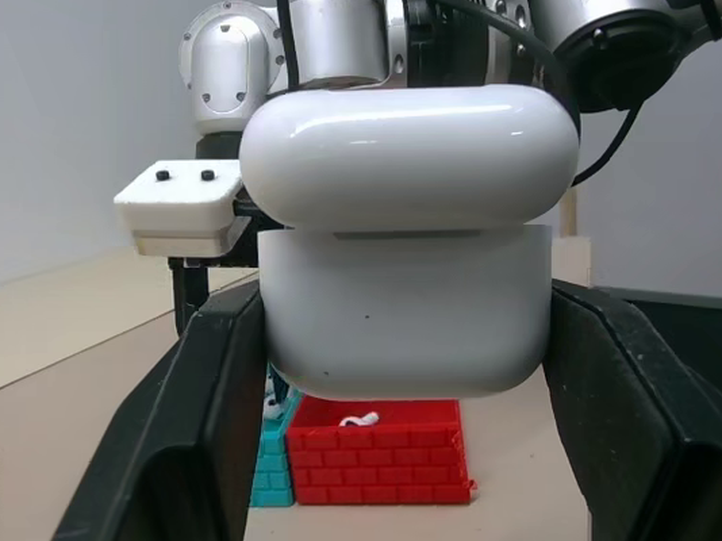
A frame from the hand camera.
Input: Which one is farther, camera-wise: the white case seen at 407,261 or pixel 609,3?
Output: pixel 609,3
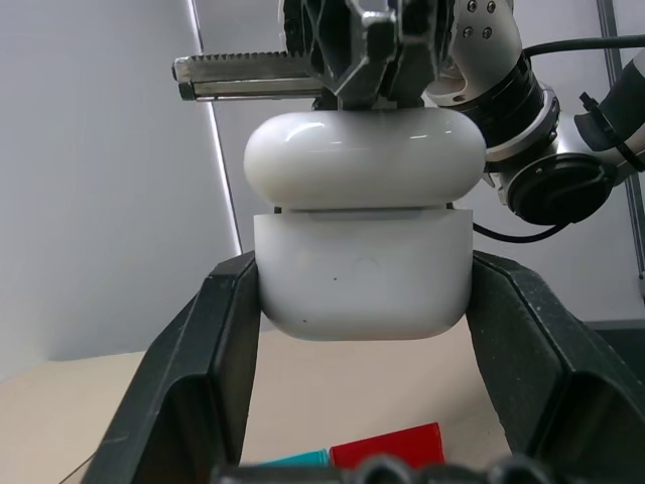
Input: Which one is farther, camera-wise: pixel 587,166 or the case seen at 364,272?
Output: pixel 587,166
